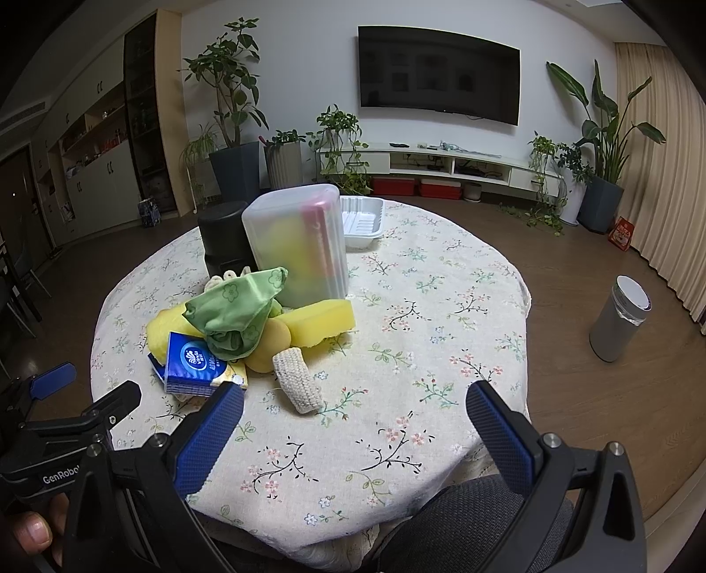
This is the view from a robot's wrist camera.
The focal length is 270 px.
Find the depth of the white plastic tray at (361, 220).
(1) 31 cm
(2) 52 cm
(2) 52 cm
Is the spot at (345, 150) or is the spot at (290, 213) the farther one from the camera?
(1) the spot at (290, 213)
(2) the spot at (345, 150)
(2) the spot at (345, 150)
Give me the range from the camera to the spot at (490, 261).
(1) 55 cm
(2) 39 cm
(2) 39 cm
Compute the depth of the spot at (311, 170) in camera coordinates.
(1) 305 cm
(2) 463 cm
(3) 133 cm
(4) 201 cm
(4) 201 cm
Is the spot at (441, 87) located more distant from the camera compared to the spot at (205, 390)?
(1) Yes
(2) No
(1) Yes
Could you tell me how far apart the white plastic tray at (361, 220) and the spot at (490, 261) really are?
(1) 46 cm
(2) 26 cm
(2) 26 cm
